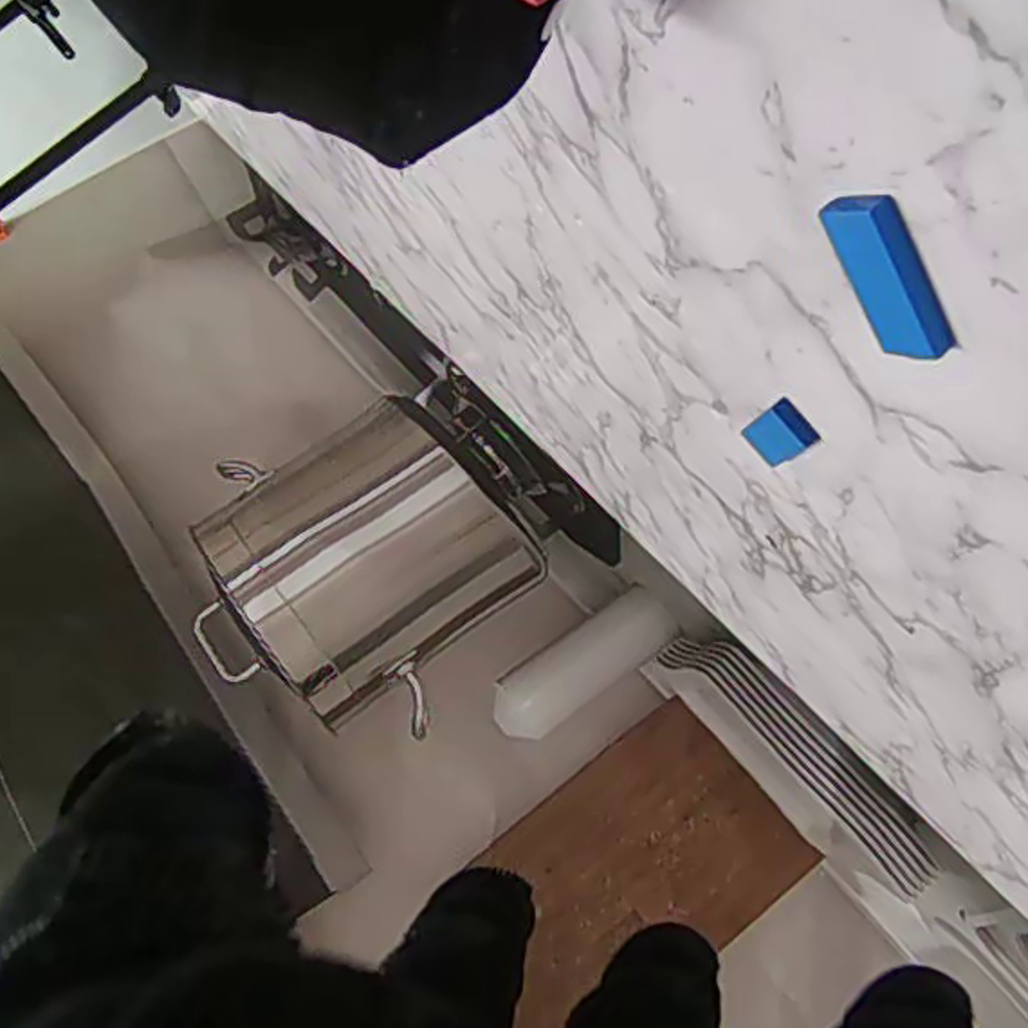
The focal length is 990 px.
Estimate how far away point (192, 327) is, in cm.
105.3
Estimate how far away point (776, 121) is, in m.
0.239
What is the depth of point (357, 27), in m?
0.225
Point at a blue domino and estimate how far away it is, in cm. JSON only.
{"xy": [862, 222], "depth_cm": 23.0}
